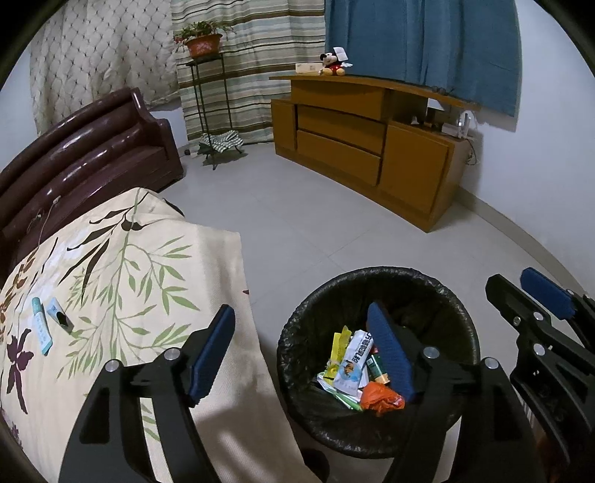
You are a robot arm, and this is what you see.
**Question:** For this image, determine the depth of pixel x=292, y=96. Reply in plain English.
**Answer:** 122.2 centimeters.

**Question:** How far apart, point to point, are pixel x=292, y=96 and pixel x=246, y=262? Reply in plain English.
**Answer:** I get 107.8 centimeters.

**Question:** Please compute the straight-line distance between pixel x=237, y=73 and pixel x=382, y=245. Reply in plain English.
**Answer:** Straight line: 185.8 centimeters.

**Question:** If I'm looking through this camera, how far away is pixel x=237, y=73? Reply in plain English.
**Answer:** I'd estimate 150.2 centimeters.

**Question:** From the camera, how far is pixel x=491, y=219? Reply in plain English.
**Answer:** Looks like 111.0 centimeters.

